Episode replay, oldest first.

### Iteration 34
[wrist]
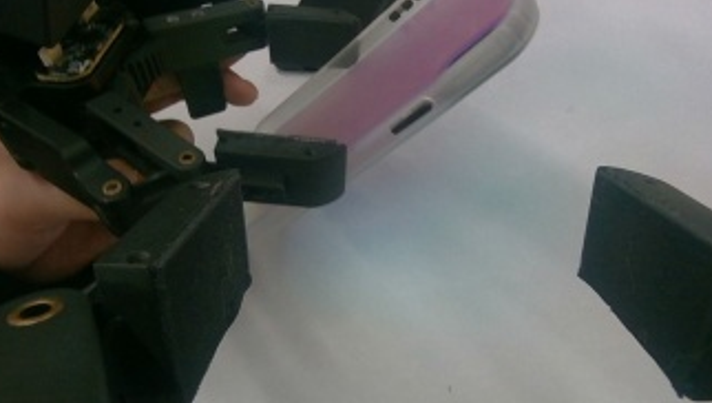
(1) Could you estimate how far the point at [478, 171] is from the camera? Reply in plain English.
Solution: 0.229 metres or so.
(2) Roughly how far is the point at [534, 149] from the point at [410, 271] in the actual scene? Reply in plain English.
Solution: roughly 0.081 metres
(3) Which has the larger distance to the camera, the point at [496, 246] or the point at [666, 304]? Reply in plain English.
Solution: Farther: the point at [496, 246]

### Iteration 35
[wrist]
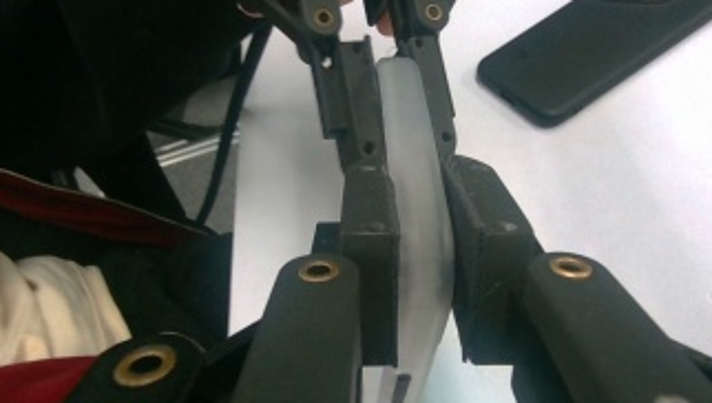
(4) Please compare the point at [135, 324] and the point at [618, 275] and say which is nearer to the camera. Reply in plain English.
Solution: the point at [618, 275]
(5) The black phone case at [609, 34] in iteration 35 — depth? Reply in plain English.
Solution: The depth is 0.306 metres.
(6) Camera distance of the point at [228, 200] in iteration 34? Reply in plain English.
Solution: Around 0.094 metres.
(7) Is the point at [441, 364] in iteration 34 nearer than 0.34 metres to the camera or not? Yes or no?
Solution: Yes.
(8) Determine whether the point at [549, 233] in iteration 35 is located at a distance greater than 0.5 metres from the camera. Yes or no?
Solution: No.
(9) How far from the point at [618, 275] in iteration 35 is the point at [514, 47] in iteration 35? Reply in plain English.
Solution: Roughly 0.175 metres.
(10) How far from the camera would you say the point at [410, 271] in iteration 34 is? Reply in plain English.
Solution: Close to 0.222 metres.
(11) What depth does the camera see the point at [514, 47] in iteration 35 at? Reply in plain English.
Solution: It's roughly 0.327 metres from the lens.
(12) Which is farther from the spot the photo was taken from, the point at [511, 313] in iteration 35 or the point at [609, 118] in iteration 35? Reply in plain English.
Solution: It would be the point at [609, 118] in iteration 35.
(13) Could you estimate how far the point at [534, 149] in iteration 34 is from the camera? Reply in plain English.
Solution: About 0.221 metres from the camera.
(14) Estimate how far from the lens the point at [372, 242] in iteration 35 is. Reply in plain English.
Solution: 0.077 metres from the camera.
